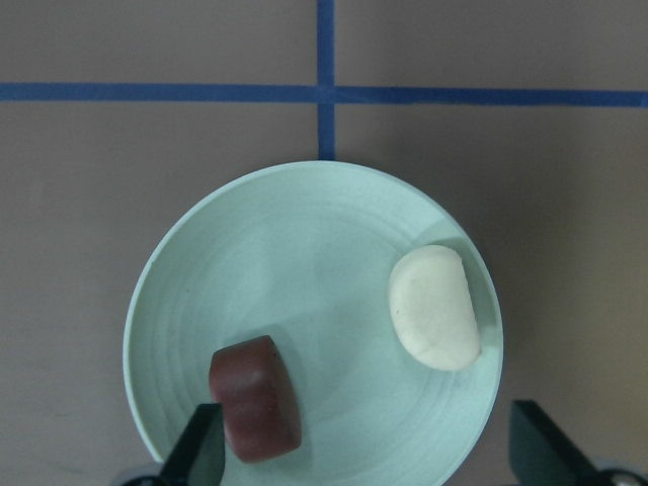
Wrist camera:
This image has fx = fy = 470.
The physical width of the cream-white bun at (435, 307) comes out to 0.041 meters.
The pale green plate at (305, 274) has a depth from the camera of 0.267 meters.
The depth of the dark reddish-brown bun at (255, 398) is 0.230 meters.
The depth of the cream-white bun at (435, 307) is 0.236 meters.
